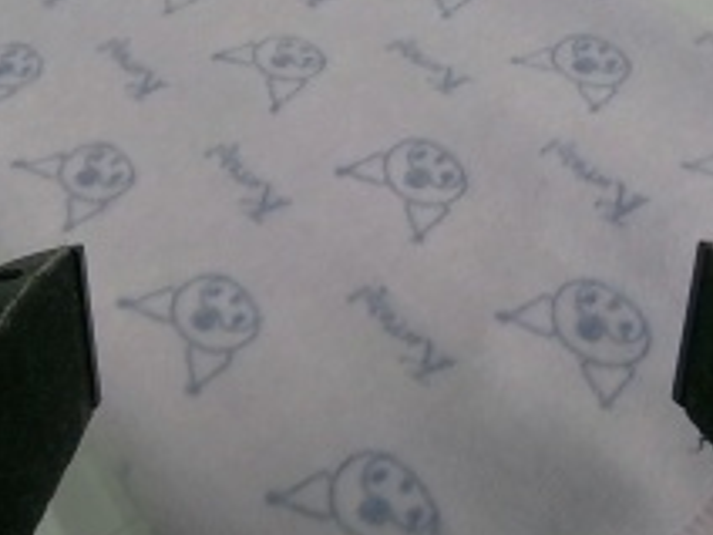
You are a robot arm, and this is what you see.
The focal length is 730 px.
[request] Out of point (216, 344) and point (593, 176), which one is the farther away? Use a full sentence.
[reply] Between point (216, 344) and point (593, 176), the greater distance from the camera belongs to point (593, 176).
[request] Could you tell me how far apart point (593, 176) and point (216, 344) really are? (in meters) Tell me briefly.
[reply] Straight-line distance, point (593, 176) to point (216, 344): 0.095m.
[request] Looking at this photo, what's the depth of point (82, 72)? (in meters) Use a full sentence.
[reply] The estimated depth of point (82, 72) from the camera is 0.197m.
